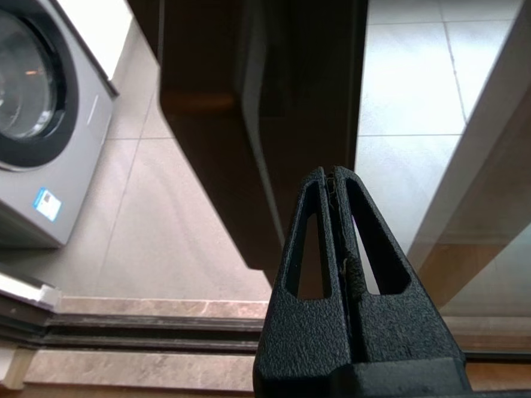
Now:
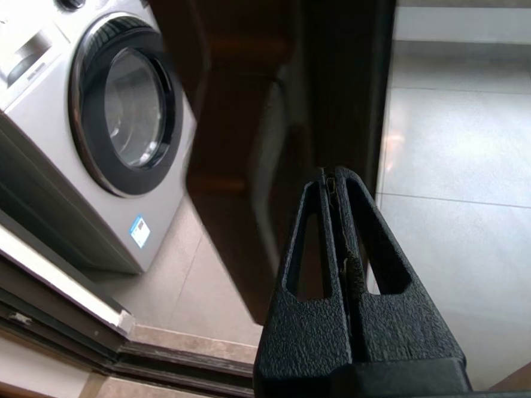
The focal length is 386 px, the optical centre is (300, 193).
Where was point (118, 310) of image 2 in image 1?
[38, 285]
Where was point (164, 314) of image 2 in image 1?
[90, 282]
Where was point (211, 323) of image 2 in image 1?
[138, 284]
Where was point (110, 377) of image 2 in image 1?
[40, 350]
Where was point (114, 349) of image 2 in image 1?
[40, 324]
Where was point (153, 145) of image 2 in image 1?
[46, 112]
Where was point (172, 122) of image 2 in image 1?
[64, 87]
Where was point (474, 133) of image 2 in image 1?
[385, 67]
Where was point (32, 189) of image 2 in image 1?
out of view
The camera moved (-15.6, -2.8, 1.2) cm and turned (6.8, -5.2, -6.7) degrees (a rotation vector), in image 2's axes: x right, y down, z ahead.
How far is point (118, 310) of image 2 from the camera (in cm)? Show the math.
Match in image 1: (38, 285)
Lens distortion: small
Corrected for the turn = (38, 285) rotated by (-6.8, 5.2, 6.7) degrees = (68, 299)
Disparity in x = 68 - 118 = -50 px
Pixels from centre = 68 - 300 = -232 px
Depth = (focal length × move right - pixels from centre × move ahead) / disparity = (386 × (-15.6) - (-232) × 1.2) / (-50) = (-6021.6 - (-278.4)) / (-50) = -5743.2 / (-50) = 114.9 cm
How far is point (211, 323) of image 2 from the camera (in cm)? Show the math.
Match in image 1: (138, 284)
Lens distortion: small
Corrected for the turn = (138, 284) rotated by (-6.8, 5.2, 6.7) degrees = (161, 312)
Disparity in x = 161 - 211 = -50 px
Pixels from centre = 161 - 300 = -139 px
Depth = (focal length × move right - pixels from centre × move ahead) / disparity = (386 × (-15.6) - (-139) × 1.2) / (-50) = (-6021.6 - (-166.8)) / (-50) = -5854.8 / (-50) = 117.1 cm
